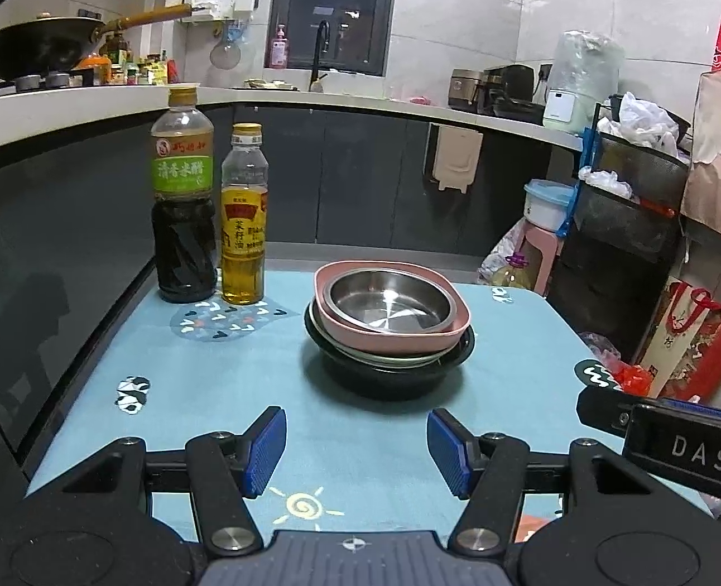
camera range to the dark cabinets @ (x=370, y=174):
1.772 m
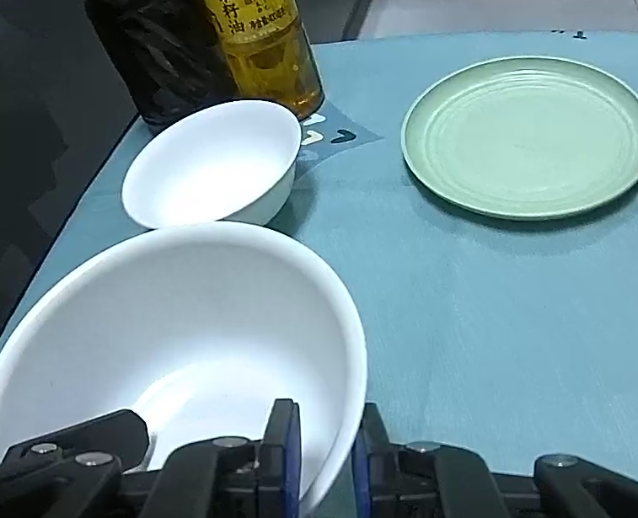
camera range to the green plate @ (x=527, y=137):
0.343 m
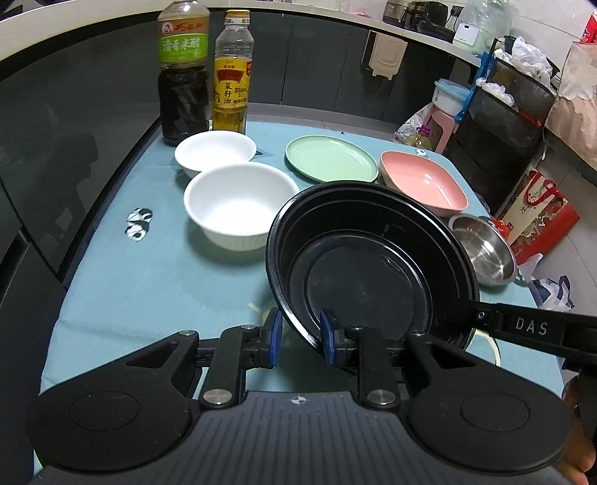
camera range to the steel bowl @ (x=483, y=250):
0.349 m
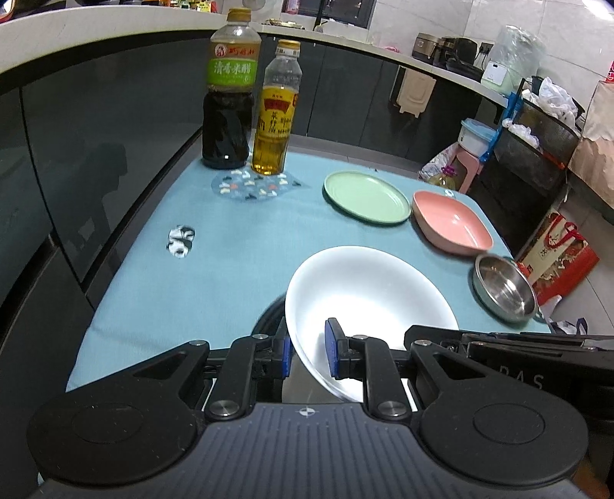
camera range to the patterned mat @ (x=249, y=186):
0.420 m
